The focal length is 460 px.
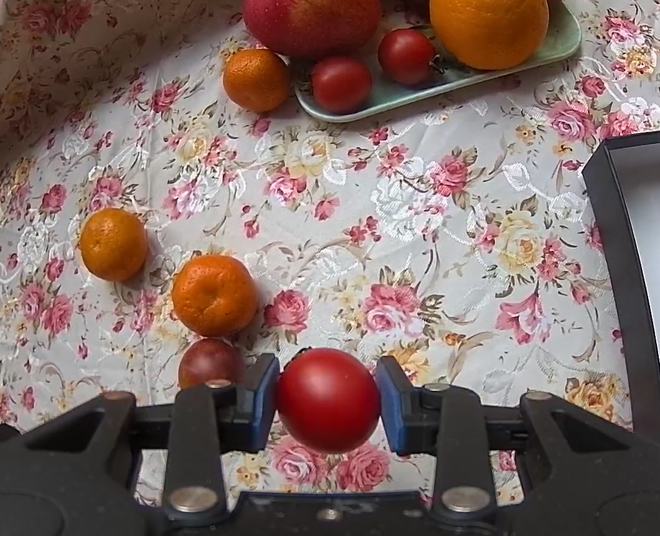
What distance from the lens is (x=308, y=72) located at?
264 millimetres

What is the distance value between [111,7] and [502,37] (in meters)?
0.267

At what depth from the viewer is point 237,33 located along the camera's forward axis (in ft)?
0.968

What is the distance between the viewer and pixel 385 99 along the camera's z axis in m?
0.259

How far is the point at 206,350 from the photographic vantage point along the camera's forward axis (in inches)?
8.75

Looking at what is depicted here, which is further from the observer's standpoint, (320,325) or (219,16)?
(219,16)

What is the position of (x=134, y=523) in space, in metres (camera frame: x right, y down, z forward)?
(-0.025, 0.033, 0.049)

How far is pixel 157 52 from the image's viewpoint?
31.3cm

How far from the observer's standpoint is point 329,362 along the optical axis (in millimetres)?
121

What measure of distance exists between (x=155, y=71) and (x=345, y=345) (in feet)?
0.789

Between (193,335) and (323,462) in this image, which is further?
(193,335)

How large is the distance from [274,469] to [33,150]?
31.1 centimetres

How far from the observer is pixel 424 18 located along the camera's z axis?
26.9 cm

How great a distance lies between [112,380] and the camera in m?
0.256

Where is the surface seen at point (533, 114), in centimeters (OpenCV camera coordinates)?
(11.8, -8.8, 23.9)

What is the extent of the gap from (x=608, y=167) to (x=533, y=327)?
0.086 m

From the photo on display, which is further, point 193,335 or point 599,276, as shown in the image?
point 193,335
